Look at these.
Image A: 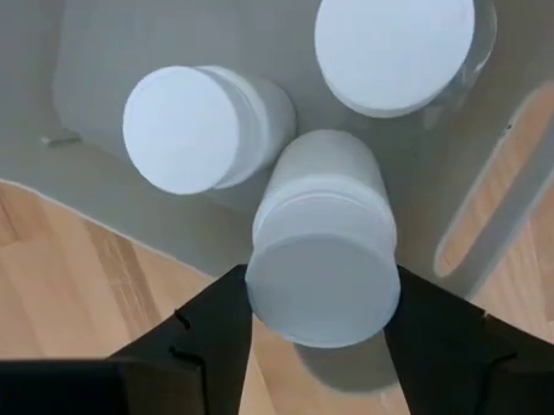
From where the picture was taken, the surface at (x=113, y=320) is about 0.23m away.
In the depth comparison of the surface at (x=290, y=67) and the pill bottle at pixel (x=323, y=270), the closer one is the pill bottle at pixel (x=323, y=270).
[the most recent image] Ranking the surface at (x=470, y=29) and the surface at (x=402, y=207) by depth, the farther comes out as the surface at (x=402, y=207).
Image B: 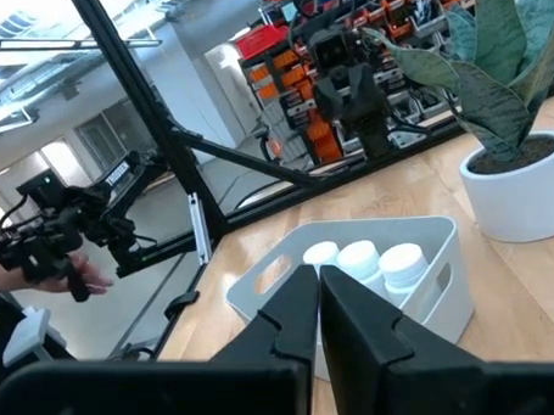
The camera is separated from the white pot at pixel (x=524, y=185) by 0.35m.
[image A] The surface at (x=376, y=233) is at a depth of 0.09m.
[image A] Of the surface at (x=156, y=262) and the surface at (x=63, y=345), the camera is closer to the surface at (x=156, y=262).
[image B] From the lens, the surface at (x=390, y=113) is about 0.73m away.
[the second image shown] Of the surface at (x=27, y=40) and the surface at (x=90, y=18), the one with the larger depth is the surface at (x=27, y=40).
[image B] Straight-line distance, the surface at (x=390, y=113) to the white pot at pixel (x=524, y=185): 0.40m.
